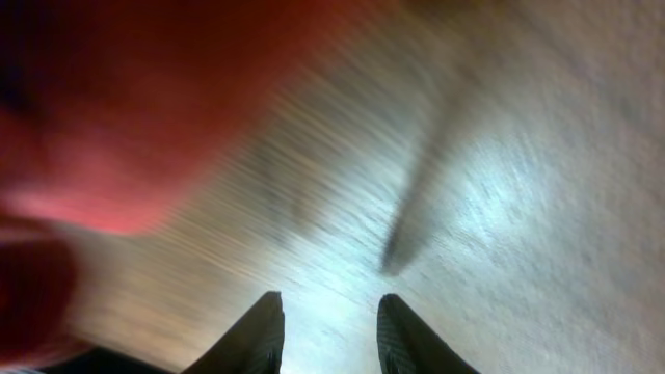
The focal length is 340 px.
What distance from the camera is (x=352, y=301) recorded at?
11.5cm

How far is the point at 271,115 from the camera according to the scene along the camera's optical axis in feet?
0.23

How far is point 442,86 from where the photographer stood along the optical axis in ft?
0.20

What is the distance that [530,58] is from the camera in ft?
0.18

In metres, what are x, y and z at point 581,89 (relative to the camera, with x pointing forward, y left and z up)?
(0.056, -0.043, 0.016)

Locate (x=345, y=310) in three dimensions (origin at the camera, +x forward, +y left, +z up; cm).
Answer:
(11.9, -0.6, -4.4)

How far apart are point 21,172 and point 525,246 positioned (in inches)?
5.41

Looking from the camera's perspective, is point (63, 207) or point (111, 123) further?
point (63, 207)

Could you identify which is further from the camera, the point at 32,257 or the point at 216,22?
the point at 32,257

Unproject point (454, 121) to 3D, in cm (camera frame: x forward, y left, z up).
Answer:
(6.4, -2.4, 1.2)

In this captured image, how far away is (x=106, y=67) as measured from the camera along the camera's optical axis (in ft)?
0.23

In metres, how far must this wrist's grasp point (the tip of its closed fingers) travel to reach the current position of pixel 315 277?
0.02

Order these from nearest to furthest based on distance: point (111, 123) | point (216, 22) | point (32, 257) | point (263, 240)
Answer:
point (216, 22) < point (111, 123) < point (263, 240) < point (32, 257)

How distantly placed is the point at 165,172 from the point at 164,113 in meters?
0.02

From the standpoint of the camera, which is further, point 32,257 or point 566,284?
point 32,257

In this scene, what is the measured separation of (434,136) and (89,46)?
0.07 meters

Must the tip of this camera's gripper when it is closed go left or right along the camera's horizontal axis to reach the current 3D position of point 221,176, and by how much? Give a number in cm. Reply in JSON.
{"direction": "left", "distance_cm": 2.7}

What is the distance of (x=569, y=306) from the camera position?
0.314ft

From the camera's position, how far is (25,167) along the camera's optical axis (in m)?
0.09

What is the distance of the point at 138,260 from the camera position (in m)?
0.12

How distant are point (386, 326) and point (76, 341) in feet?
0.66

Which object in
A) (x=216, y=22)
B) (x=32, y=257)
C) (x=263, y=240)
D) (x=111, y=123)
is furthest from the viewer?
(x=32, y=257)

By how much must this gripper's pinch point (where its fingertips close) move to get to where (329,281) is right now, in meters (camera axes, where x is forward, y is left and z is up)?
(0.014, 0.000, 0.004)

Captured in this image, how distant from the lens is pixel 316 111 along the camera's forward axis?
0.225ft

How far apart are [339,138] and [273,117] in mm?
15

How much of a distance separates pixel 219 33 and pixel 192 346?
0.534ft

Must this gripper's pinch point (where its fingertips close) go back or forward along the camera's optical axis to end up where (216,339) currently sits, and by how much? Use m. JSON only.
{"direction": "forward", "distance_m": 0.063}
